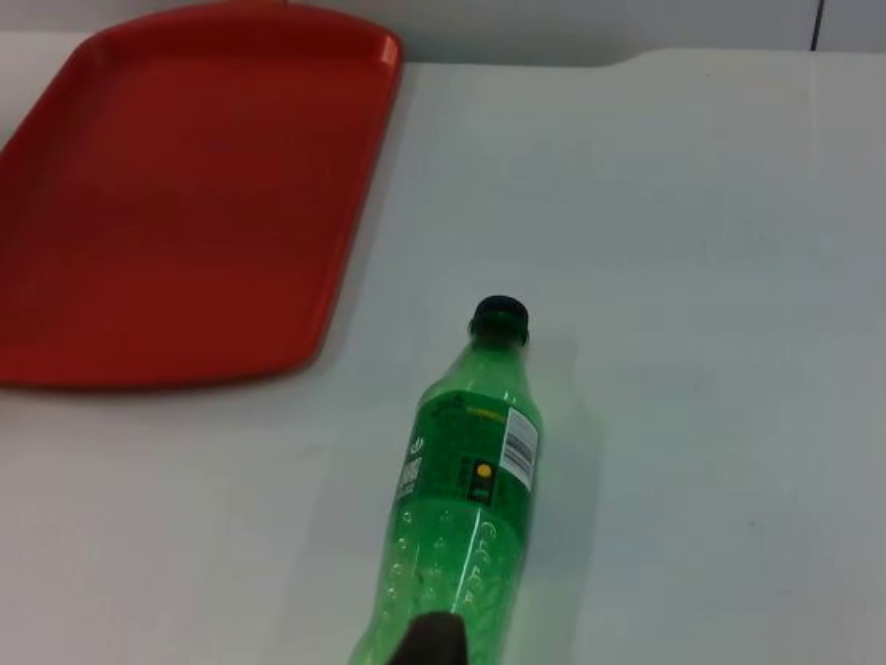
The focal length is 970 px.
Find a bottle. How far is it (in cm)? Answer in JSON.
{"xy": [459, 512], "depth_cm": 40.1}
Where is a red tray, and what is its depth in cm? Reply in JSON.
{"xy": [186, 171], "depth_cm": 66.1}
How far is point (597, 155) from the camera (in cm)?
65.3
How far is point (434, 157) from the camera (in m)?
0.662
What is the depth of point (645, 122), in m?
0.674
